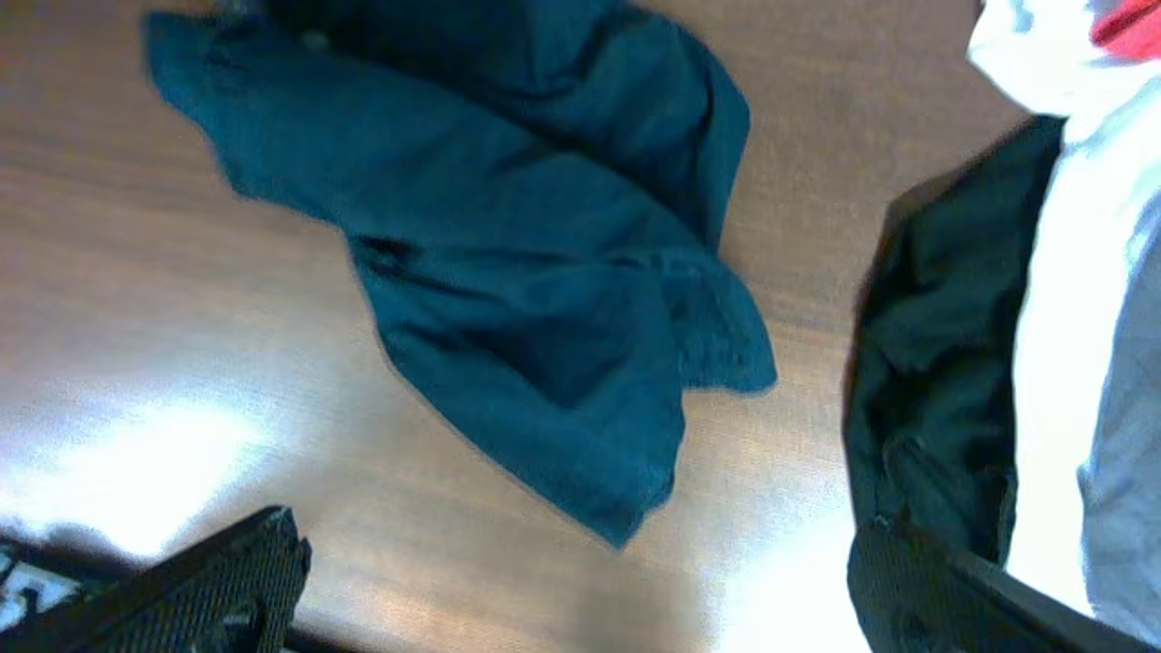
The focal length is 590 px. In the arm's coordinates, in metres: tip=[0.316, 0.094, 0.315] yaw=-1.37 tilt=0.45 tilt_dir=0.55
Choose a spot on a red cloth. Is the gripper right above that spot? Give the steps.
Red cloth: at (1127, 33)
Where the gripper would land: (650, 375)
Offset right in the image ≈ 0.272 m
Offset up in the image ≈ 0.201 m
Image right, in the arm's axes = (cos(yaw), sin(yaw)) = (cos(-1.37), sin(-1.37)) = (0.199, -0.980)
Image up, in the arm's axes = (-sin(yaw), cos(yaw)) = (0.980, 0.199)
Move = offset right × image right + offset up × image up = 0.272 × (0.199, -0.980) + 0.201 × (0.980, 0.199) = (0.251, -0.227) m
Target = tip + move = (0.316, 0.094) + (0.251, -0.227) = (0.567, -0.133) m
Length of the move = √(0.251² + (-0.227)²) = 0.338 m
Lined up (within 0.02 m)? 0.338 ≥ 0.02, so no
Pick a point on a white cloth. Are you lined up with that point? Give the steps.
White cloth: at (1029, 48)
Where the gripper would land: (650, 375)
Offset right in the image ≈ 0.229 m
Offset up in the image ≈ 0.201 m
Image right, in the arm's axes = (cos(yaw), sin(yaw)) = (cos(-1.37), sin(-1.37)) = (0.199, -0.980)
Image up, in the arm's axes = (-sin(yaw), cos(yaw)) = (0.980, 0.199)
Move = offset right × image right + offset up × image up = 0.229 × (0.199, -0.980) + 0.201 × (0.980, 0.199) = (0.243, -0.184) m
Target = tip + move = (0.316, 0.094) + (0.243, -0.184) = (0.559, -0.090) m
Length of the move = √(0.243² + (-0.184)²) = 0.305 m
Lined up (within 0.02 m)? 0.305 ≥ 0.02, so no
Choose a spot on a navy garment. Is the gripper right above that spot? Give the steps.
Navy garment: at (505, 135)
Where the gripper would land: (650, 375)
Offset right in the image ≈ -0.082 m
Offset up in the image ≈ 0.141 m
Image right, in the arm's axes = (cos(yaw), sin(yaw)) = (cos(-1.37), sin(-1.37)) = (0.199, -0.980)
Image up, in the arm's axes = (-sin(yaw), cos(yaw)) = (0.980, 0.199)
Move = offset right × image right + offset up × image up = -0.082 × (0.199, -0.980) + 0.141 × (0.980, 0.199) = (0.122, 0.108) m
Target = tip + move = (0.316, 0.094) + (0.122, 0.108) = (0.438, 0.202) m
Length of the move = √(0.122² + 0.108²) = 0.163 m
Lined up (within 0.02 m)? 0.163 ≥ 0.02, so no
